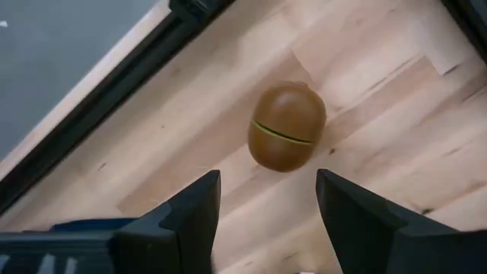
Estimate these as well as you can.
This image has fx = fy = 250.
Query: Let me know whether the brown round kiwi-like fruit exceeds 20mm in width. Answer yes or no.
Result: yes
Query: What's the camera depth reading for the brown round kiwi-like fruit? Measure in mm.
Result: 162
